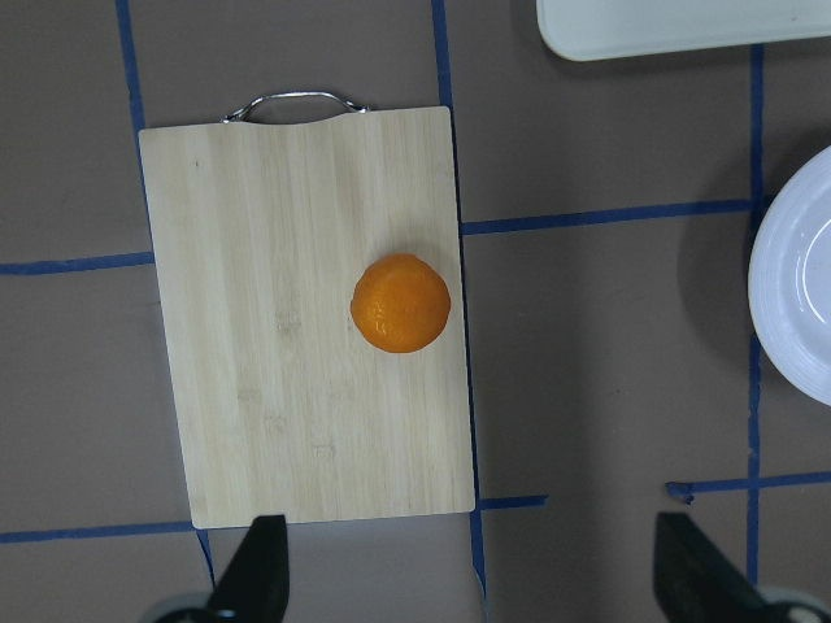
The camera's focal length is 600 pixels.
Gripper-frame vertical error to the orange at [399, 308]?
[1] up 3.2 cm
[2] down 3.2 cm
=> [1]
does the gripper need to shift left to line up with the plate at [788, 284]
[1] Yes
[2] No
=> [2]
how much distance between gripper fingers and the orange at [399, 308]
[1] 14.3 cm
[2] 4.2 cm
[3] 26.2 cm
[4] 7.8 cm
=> [3]
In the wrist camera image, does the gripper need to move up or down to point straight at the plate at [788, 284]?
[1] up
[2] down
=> [1]
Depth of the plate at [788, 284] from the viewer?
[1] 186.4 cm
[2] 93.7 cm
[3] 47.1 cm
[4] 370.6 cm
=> [3]
